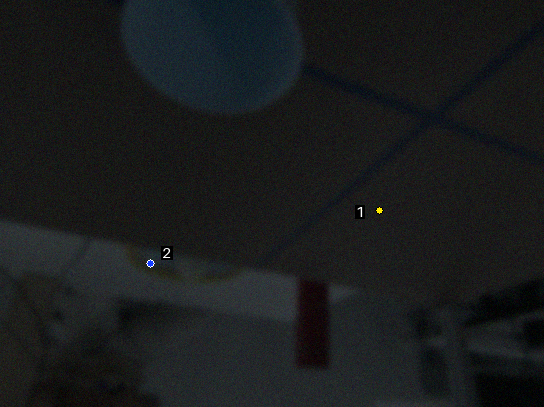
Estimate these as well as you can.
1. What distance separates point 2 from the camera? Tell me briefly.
The estimated depth of point 2 from the camera is 0.792 m.
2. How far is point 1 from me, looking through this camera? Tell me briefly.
In this image, the depth of point 1 is roughly 0.463 m.
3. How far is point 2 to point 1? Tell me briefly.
A string stretched from point 2 to point 1 would measure 0.506 m.
